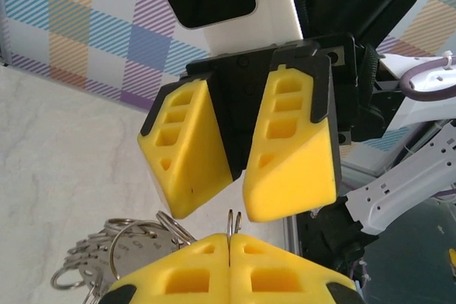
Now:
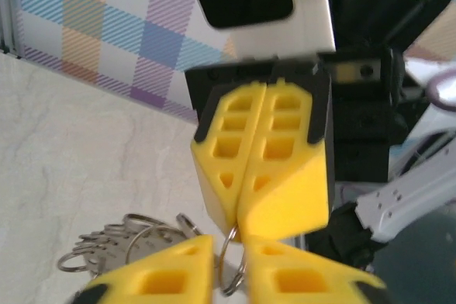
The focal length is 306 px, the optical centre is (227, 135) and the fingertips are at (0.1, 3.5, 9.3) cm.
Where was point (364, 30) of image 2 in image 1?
[335, 23]
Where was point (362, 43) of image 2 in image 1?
[328, 33]
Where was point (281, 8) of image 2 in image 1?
[246, 5]
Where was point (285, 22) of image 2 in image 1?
[251, 17]
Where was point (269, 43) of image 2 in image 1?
[240, 38]
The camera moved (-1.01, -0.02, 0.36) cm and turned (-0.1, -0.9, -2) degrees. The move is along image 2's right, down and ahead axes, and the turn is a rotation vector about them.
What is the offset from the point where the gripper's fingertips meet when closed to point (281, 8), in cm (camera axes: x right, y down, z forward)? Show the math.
Match in image 1: (246, 5)
Lens distortion: small
Corrected for the turn = (246, 5) rotated by (0.1, 0.9, 2) degrees = (255, 5)
Parallax in x = 255 - 281 = -26 px
Pixels from centre = 255 - 227 = 28 px
Depth = (focal length * move right - pixels from centre * move ahead) / parallax = (306 * (-1.01) - 28 * 0.36) / (-26) = (-309.06 - 10.08) / (-26) = -319.14 / (-26) = 12.3 cm
Right of the camera = (x - centre x) * depth / focal length = (281 - 227) * 12.3 / 306 = 2.2 cm
Down from the camera = (y - centre y) * depth / focal length = (8 - 135) * 12.3 / 306 = -5.1 cm
From the fingertips = (right, down, depth) - fingertips = (2.2, -5.1, 12.3) - (0.1, 3.5, 9.3) = (2.1, -8.6, 3.0) cm
Would the fingertips close on that exact spot? no
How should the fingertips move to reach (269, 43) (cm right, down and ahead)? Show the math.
Match in image 1: (240, 38)
Lens distortion: small
Corrected for the turn = (240, 38) rotated by (0.1, 0.9, 2) degrees = (248, 38)
Parallax in x = 248 - 269 = -21 px
Pixels from centre = 248 - 227 = 21 px
Depth = (focal length * move right - pixels from centre * move ahead) / parallax = (306 * (-1.01) - 21 * 0.36) / (-21) = (-309.06 - 7.56) / (-21) = -316.62 / (-21) = 15.1 cm
Right of the camera = (x - centre x) * depth / focal length = (269 - 227) * 15.1 / 306 = 2.1 cm
Down from the camera = (y - centre y) * depth / focal length = (43 - 135) * 15.1 / 306 = -4.5 cm
From the fingertips = (right, down, depth) - fingertips = (2.1, -4.5, 15.1) - (0.1, 3.5, 9.3) = (2.0, -8.0, 5.8) cm
Would the fingertips close on that exact spot? no
